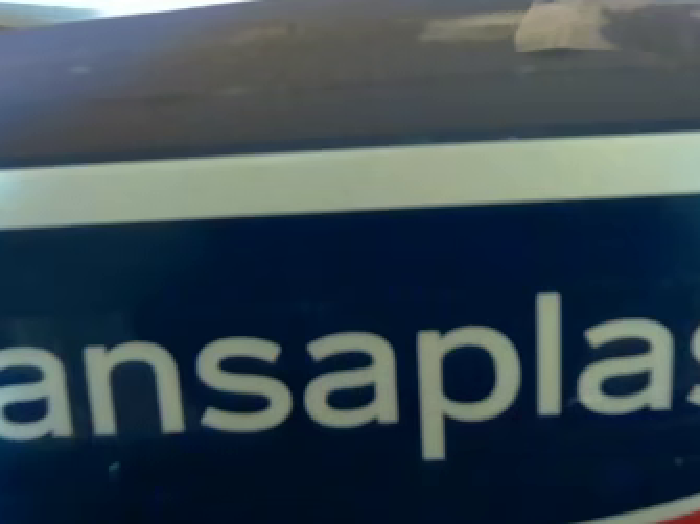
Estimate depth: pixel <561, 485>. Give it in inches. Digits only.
2.0
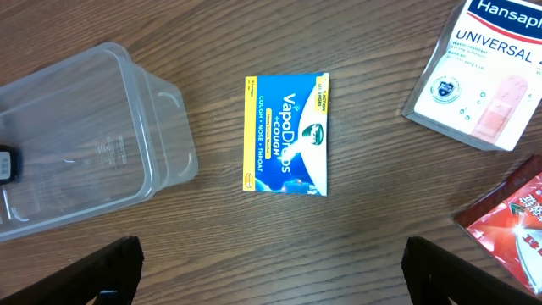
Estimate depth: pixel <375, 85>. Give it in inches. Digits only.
10.4
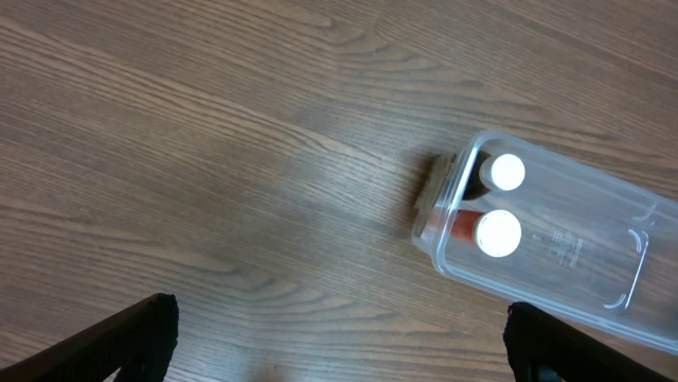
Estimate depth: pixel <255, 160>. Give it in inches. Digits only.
14.3
